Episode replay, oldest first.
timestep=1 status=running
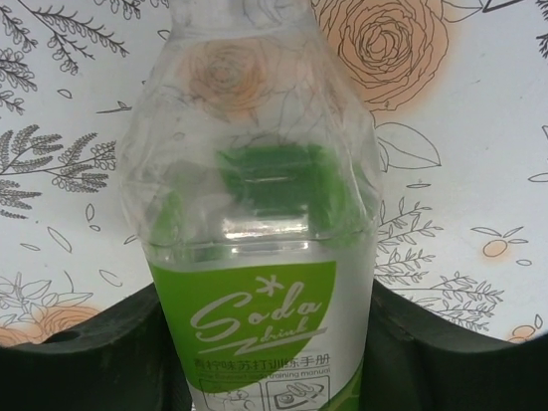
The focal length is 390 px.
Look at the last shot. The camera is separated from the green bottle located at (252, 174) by 8 cm.
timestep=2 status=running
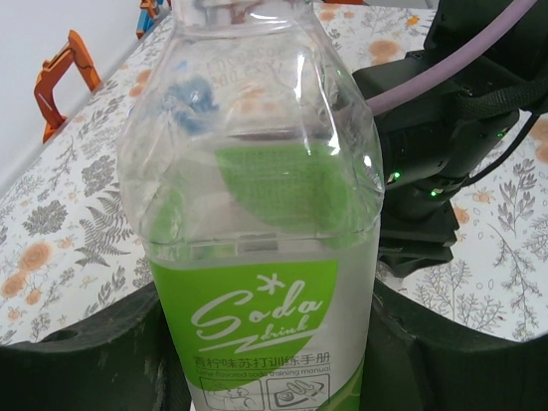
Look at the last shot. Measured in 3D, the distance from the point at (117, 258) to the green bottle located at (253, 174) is 44 cm.
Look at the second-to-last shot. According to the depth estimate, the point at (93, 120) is 12 cm from the camera.
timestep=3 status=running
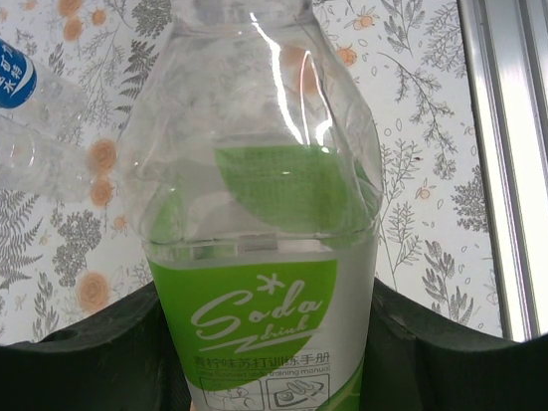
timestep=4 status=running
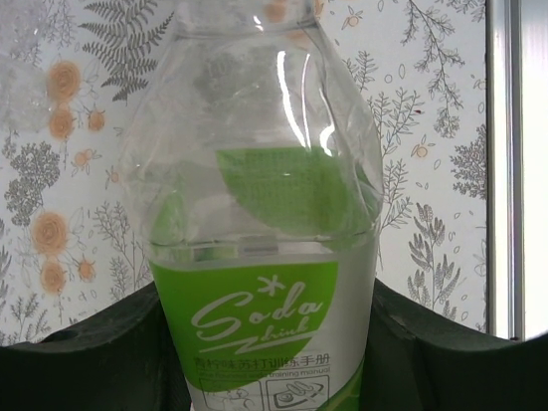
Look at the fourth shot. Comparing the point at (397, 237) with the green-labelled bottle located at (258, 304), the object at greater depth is the point at (397, 237).
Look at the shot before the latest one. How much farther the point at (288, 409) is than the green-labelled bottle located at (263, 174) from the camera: 2 cm.
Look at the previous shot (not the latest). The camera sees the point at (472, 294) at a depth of 30 cm.
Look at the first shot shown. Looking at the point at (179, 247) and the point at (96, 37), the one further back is the point at (96, 37).
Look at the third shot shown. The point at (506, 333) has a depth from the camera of 29 cm.
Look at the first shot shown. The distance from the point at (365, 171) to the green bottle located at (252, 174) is 6 cm.
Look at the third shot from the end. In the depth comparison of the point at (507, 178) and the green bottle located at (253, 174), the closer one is the green bottle located at (253, 174).
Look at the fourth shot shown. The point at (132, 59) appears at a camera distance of 36 cm.
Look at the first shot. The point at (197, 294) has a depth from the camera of 8 cm.
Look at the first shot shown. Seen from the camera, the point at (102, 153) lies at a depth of 13 cm.
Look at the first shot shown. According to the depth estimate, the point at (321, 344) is 9 cm from the camera.
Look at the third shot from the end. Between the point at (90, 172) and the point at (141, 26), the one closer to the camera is the point at (90, 172).
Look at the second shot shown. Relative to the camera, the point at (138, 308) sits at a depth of 9 cm.
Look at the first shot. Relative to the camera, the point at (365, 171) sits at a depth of 13 cm.
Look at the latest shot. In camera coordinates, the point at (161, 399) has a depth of 9 cm.
